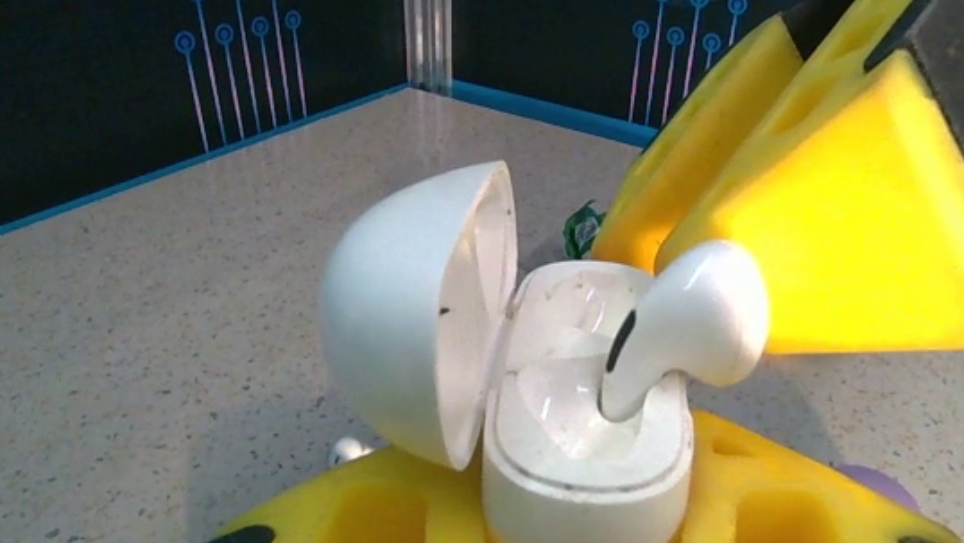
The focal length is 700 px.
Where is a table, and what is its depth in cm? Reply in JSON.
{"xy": [162, 312], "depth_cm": 38.7}
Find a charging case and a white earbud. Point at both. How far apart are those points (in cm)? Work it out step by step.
Charging case: at (583, 463), depth ≈ 6.0 cm
White earbud: at (690, 321), depth ≈ 6.4 cm
Gap across the image ≈ 1.5 cm
Depth gap = 6.4 - 6.0 = 0.4 cm
Straight-line distance = sqrt(gap across the image^2 + depth gap^2) = sqrt(1.5^2 + 0.4^2) = 1.6 cm
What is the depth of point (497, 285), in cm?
8.5
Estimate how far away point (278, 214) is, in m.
0.496
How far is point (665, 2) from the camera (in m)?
0.668
